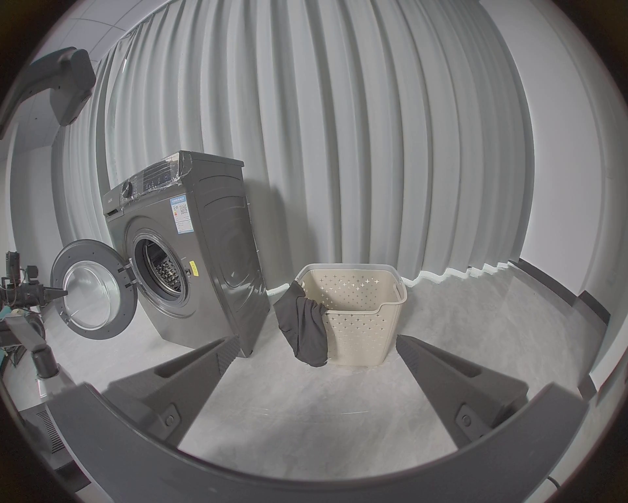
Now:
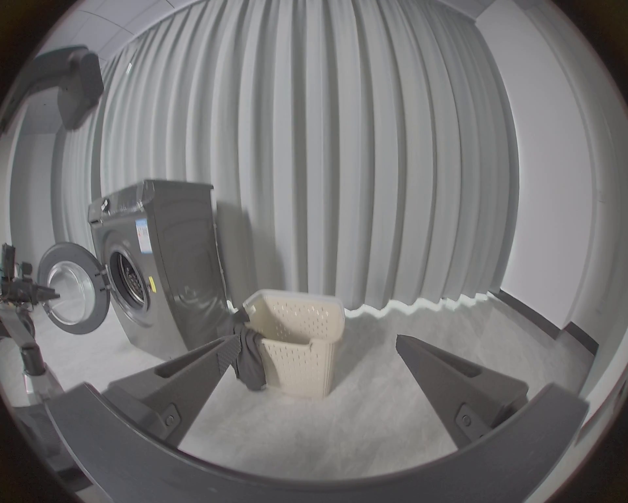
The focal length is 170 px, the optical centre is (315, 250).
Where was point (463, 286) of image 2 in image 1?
[486, 255]
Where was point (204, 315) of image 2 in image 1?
[246, 298]
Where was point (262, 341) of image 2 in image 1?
[326, 312]
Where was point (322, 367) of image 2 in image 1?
[386, 331]
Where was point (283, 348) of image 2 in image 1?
[348, 317]
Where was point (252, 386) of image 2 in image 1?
[314, 361]
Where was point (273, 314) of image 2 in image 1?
[320, 287]
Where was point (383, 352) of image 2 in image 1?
[424, 318]
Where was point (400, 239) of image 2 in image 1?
[429, 208]
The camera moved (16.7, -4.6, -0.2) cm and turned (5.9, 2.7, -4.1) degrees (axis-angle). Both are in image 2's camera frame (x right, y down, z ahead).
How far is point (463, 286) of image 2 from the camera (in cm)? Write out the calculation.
In image 1: (486, 255)
Lens distortion: too large to triangulate
Depth by eye ~ 105.1 cm
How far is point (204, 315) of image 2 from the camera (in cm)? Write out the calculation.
In image 1: (246, 298)
Lens distortion: too large to triangulate
Depth by eye ~ 69.9 cm
